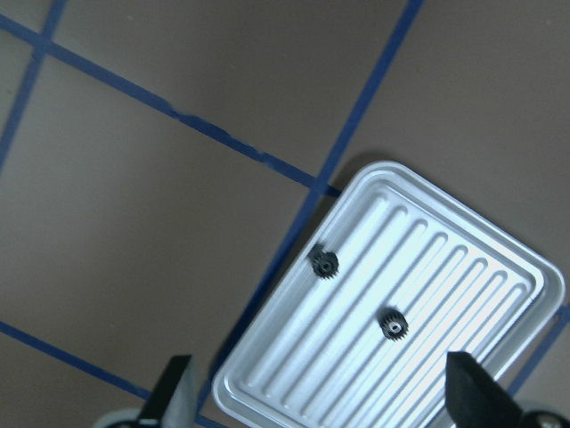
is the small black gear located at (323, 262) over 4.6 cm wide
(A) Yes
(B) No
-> (B) No
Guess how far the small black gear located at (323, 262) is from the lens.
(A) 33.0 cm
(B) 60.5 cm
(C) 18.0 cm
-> (A) 33.0 cm
